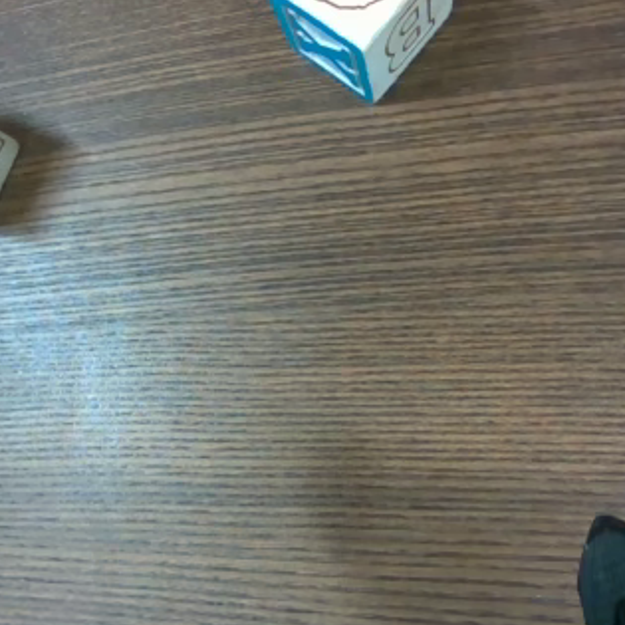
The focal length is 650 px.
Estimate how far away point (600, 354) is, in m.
0.14
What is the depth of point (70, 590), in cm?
17.2
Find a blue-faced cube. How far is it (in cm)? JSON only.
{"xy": [362, 12], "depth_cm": 13.7}
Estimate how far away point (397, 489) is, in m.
0.15
